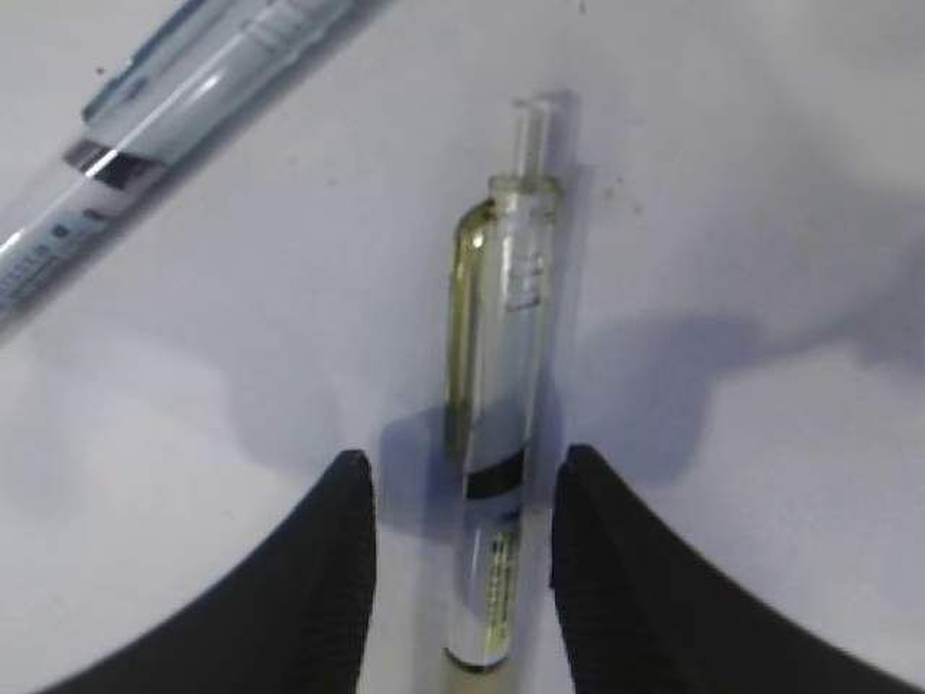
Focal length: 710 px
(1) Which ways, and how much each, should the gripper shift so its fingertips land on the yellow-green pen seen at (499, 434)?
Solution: 0.6 cm to the right, then 1.0 cm up, then 0.5 cm back
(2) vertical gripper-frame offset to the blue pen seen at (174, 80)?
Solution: 6.2 cm up
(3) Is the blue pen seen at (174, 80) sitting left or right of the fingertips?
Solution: left
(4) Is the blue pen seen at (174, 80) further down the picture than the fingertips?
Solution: no
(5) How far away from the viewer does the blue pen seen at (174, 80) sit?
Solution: 10.1 cm
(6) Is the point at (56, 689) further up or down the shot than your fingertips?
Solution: down
